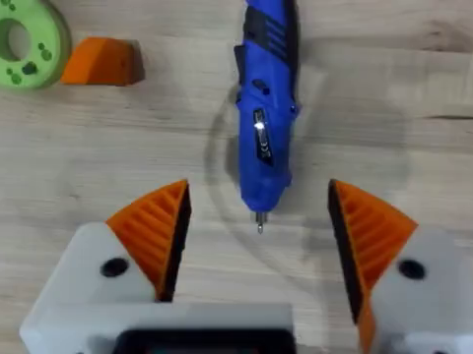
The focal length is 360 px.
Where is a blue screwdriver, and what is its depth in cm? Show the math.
Position in the image: (267, 52)
Opposite edges: (239, 116), (296, 116)
Apparent span = 296 - 239 = 57 px
Real span ~ 4.9 cm
Distance from the camera = focal length * real span / apparent span = 360 * 4.9 / 57 = 30.9 cm
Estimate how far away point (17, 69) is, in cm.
33.3
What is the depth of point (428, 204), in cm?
35.8
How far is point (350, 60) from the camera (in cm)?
33.3
